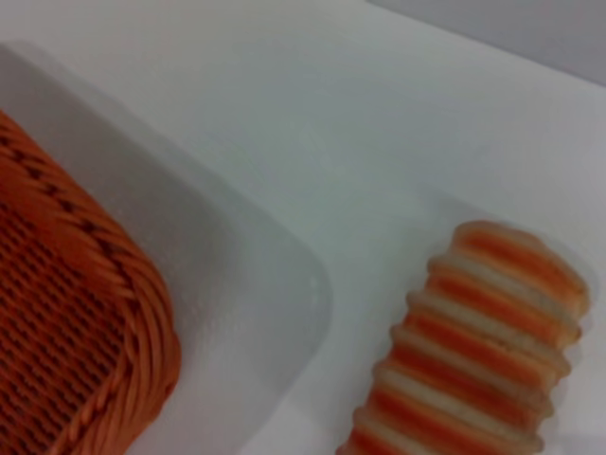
In this photo, of the surface at (28, 74) and the surface at (453, 111), the more distant one is the surface at (28, 74).
Relative to the camera, the surface at (497, 292) sits at a depth of 21.3 centimeters.
The z-distance from the camera to the surface at (148, 407) is 17.9 centimeters.
The distance separating the surface at (453, 111) and the surface at (497, 292) is roughly 10.0 centimeters.
A straight line from the surface at (28, 74) to the surface at (149, 204) would be 13.3 centimeters long.
